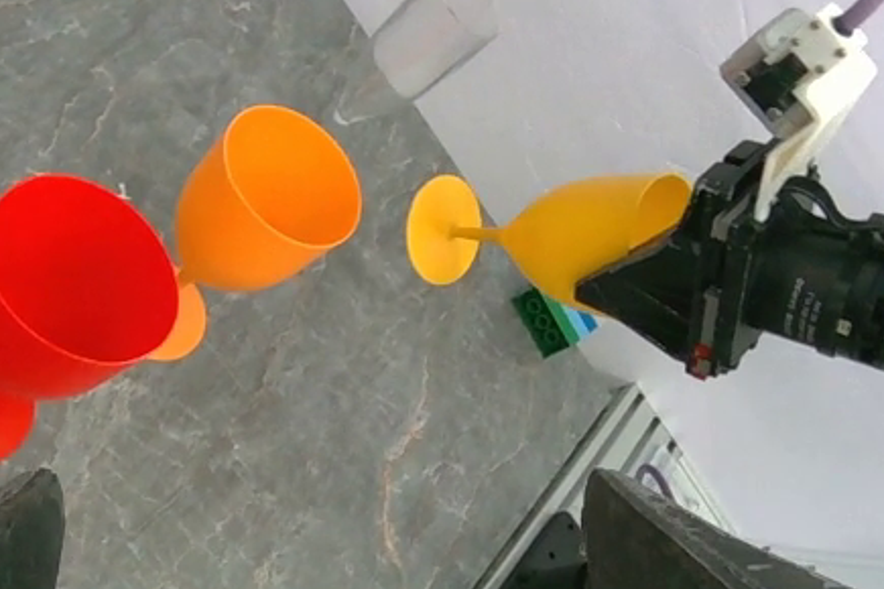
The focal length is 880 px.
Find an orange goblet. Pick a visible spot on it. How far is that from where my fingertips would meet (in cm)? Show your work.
Where the fingertips would meet: at (327, 488), depth: about 14.9 cm
Orange goblet: at (285, 153), depth: about 48.5 cm
Forward = object depth - fingertip depth = 48.5 - 14.9 = 33.6 cm
Right of the fingertips: about -2.8 cm
Down from the fingertips: about -14.3 cm
Distance = sqrt(forward^2 + right^2 + down^2) = sqrt(33.6^2 + (-2.8)^2 + (-14.3)^2) = 36.6 cm
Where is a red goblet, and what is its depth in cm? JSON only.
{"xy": [64, 289], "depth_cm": 40.1}
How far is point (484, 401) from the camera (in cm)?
73.7
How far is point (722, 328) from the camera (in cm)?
40.2
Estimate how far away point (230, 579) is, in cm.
53.4
